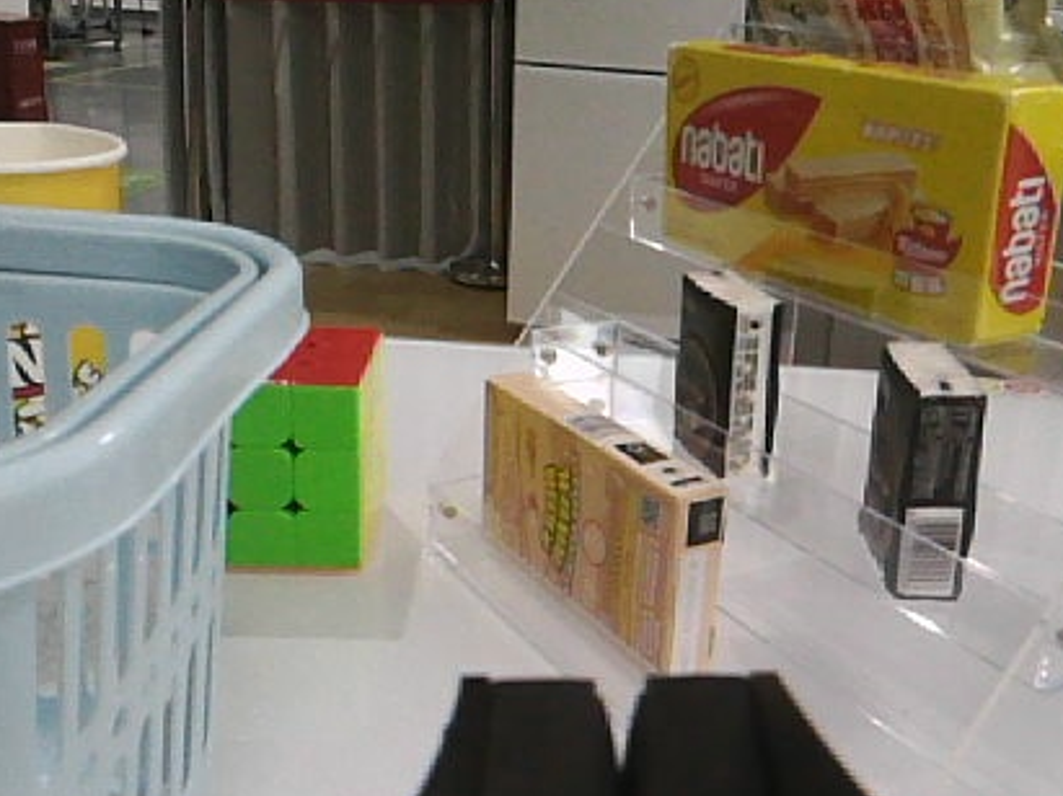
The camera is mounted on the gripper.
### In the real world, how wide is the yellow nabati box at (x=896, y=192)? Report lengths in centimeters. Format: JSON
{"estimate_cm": 9.2}

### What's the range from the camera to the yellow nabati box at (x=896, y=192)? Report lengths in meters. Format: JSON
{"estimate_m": 0.476}

